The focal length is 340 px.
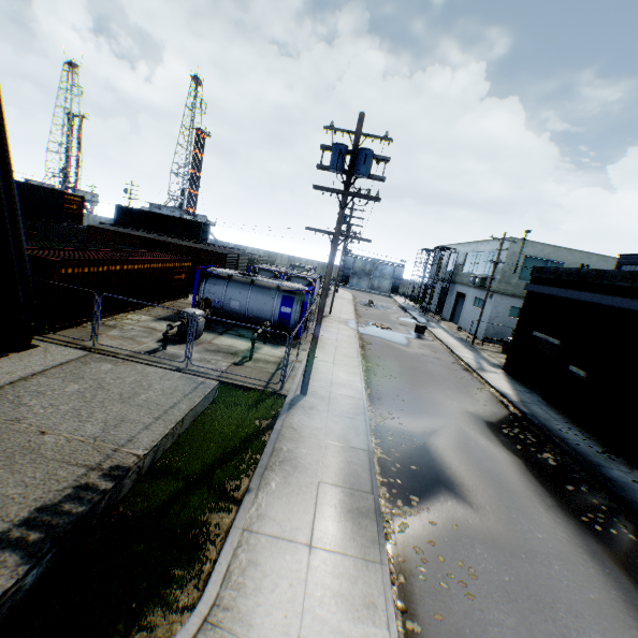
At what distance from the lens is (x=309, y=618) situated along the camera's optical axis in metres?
5.24

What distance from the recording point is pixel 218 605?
16.9ft

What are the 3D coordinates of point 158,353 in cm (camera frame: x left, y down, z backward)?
(655, 142, -1402)

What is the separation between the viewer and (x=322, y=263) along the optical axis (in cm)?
6734

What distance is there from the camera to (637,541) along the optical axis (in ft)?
29.2

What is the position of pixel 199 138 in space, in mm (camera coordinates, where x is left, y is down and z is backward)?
(25789, -38993, -73300)

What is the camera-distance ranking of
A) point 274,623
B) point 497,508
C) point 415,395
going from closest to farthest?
point 274,623 < point 497,508 < point 415,395

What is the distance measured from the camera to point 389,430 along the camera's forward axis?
1208 centimetres

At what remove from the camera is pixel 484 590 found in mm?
6577

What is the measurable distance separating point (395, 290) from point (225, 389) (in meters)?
58.3

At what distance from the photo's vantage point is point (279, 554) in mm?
6179

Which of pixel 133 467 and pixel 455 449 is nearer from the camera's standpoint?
pixel 133 467

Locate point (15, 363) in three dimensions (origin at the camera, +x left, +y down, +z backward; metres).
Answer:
(8.71, 1.28, -9.86)

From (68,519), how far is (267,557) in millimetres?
3278

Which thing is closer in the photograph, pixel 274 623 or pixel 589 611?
pixel 274 623

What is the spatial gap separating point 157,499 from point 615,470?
14.7 meters

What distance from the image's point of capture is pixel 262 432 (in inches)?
404

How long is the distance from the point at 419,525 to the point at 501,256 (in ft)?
99.7

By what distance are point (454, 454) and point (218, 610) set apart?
8.60 m

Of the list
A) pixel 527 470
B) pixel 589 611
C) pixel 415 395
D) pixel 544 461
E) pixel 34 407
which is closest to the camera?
pixel 589 611

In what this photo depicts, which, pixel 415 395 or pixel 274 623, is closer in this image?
pixel 274 623

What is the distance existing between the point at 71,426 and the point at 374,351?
1712 cm

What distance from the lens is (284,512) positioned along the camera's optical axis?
7.15 m
